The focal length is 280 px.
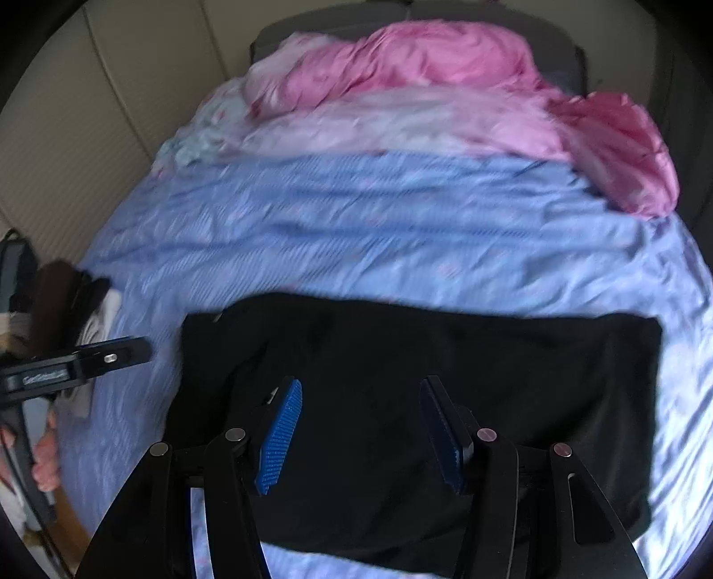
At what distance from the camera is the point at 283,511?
0.582 ft

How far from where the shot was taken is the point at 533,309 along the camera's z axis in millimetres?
245

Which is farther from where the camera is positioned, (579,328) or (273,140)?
(273,140)

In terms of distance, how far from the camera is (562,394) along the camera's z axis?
0.197 metres

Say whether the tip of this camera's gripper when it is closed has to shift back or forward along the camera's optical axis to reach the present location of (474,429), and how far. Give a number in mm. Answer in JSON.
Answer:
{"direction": "back", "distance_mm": 54}

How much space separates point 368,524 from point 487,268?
26.9 centimetres

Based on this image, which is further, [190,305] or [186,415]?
[190,305]

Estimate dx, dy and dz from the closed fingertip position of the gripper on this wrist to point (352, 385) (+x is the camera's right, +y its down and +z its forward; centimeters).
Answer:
(-0.7, 2.9, 9.4)

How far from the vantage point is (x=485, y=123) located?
1.070 feet

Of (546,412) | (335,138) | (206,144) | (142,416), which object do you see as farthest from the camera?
(206,144)

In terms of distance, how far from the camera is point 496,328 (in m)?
0.219

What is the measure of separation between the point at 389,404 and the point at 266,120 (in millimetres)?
595

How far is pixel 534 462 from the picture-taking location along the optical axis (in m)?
0.061

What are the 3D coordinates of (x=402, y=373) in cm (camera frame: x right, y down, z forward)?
(3.5, 5.5, 22.2)

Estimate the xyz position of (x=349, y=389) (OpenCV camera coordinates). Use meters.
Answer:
(-0.009, 0.069, 0.222)

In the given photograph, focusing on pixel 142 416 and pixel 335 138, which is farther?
pixel 335 138

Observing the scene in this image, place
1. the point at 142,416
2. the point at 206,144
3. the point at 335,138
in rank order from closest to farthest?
the point at 142,416 → the point at 335,138 → the point at 206,144

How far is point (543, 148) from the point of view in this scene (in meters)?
0.324

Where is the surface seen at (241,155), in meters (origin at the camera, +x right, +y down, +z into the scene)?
(-0.232, -0.295, 0.440)

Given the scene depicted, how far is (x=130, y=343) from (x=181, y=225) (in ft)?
1.018

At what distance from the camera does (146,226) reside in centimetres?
39.9

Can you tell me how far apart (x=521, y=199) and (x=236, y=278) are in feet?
1.271

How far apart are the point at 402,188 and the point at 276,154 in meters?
0.234

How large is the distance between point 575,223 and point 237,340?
42.8 centimetres

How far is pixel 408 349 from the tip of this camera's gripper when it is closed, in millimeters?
104

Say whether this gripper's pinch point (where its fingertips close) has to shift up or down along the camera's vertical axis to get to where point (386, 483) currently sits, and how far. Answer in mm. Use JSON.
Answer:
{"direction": "down", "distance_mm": 106}

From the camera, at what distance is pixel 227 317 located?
248mm
